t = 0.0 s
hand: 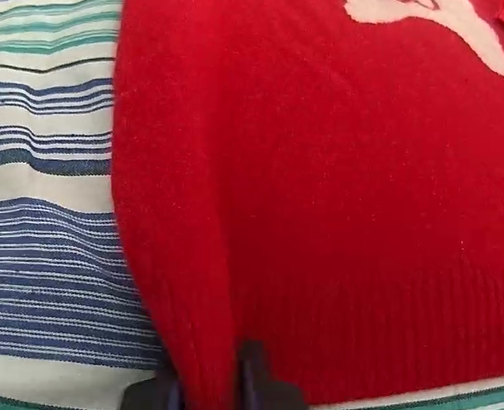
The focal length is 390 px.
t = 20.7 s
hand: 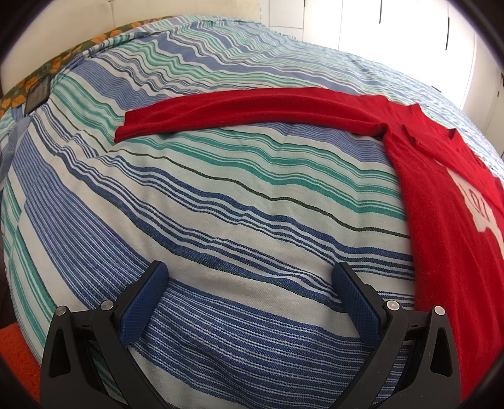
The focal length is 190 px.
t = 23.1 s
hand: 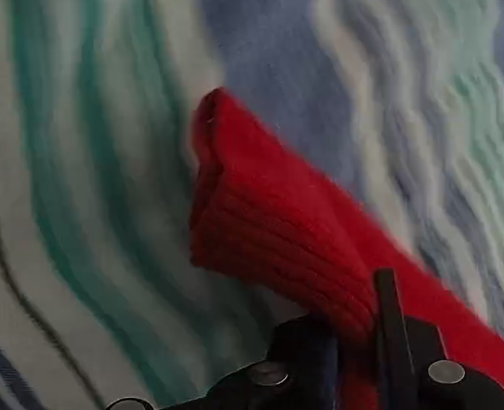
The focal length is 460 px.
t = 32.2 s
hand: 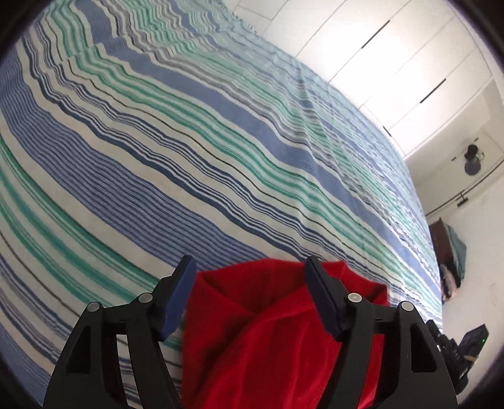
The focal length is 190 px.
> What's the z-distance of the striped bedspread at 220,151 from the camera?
approximately 0.220 m
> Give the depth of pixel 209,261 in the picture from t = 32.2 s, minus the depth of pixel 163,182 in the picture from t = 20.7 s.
0.031 m
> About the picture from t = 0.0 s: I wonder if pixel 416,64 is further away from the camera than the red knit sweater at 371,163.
yes
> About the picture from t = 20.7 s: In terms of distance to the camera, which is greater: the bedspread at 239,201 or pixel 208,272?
the bedspread at 239,201
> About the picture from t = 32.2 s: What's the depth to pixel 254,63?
approximately 0.462 m
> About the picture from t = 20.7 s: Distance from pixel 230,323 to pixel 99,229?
approximately 0.104 m
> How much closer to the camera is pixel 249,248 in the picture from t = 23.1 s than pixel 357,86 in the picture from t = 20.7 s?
0.210 m
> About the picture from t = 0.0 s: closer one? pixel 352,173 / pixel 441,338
pixel 441,338
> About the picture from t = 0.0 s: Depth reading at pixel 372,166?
approximately 0.128 m
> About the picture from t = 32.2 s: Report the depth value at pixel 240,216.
approximately 0.197 m
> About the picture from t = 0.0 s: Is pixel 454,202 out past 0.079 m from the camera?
yes
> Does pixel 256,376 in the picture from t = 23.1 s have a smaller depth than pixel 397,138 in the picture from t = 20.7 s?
yes
